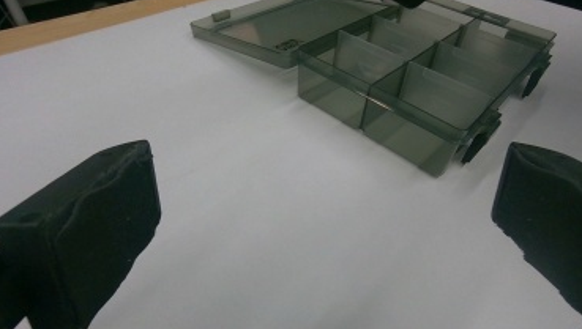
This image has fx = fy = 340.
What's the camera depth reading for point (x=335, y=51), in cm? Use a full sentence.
In this image, the depth of point (x=335, y=51) is roughly 28.0 cm.
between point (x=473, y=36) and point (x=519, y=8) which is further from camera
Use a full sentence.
Between point (x=473, y=36) and point (x=519, y=8), the greater distance from the camera belongs to point (x=519, y=8).
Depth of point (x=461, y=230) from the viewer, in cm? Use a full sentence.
In this image, the depth of point (x=461, y=230) is roughly 18.9 cm.
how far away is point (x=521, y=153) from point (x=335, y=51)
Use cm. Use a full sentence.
The Euclidean distance from point (x=335, y=51) to point (x=521, y=153) measures 22.4 cm.
